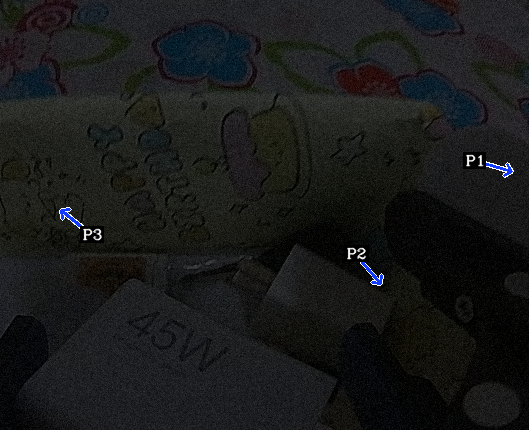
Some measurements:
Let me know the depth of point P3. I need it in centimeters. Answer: 17.0
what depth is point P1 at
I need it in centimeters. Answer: 10.9
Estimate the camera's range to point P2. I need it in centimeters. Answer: 19.0
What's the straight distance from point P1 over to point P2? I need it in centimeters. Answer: 9.1
